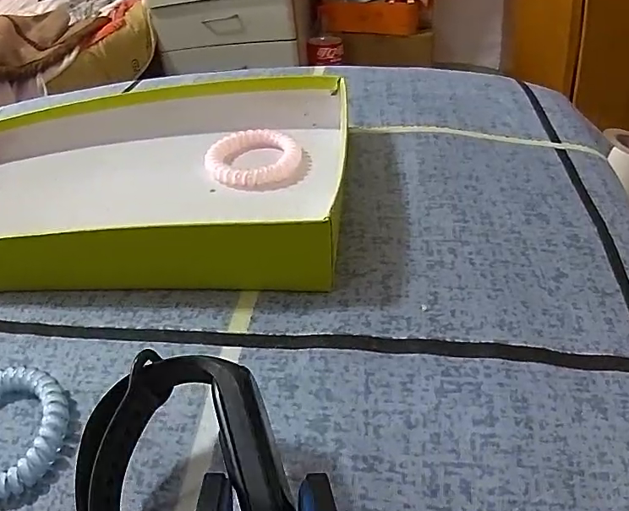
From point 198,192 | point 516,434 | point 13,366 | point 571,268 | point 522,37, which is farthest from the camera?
point 522,37

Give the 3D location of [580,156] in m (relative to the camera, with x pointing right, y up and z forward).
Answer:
(0.157, 0.065, 0.278)

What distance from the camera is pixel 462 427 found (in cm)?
14.6

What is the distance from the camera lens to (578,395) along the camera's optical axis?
5.99 inches

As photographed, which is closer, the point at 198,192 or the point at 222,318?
the point at 222,318

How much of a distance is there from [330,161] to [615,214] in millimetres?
151

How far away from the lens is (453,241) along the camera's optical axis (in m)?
0.217

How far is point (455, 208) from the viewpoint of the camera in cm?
23.6

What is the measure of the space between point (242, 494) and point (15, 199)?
255 mm

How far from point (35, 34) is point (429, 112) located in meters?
1.233

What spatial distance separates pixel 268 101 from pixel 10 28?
3.712 ft

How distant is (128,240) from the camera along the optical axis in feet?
0.610

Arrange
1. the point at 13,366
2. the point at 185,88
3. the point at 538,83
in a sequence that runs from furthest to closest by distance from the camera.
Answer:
1. the point at 538,83
2. the point at 185,88
3. the point at 13,366

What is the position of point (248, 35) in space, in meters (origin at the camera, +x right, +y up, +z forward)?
(-0.157, 0.596, 1.298)

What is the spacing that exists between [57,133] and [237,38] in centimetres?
111.0

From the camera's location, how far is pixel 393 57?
1.517 meters

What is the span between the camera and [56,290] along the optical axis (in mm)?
207

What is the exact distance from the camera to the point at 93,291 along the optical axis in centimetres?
20.5

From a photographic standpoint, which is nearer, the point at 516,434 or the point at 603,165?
the point at 516,434

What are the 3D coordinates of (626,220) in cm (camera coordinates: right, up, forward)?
(15.8, 2.5, 23.0)

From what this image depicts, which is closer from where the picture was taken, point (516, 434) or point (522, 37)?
point (516, 434)

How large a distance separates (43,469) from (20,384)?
0.133ft

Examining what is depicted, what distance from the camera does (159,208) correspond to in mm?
249
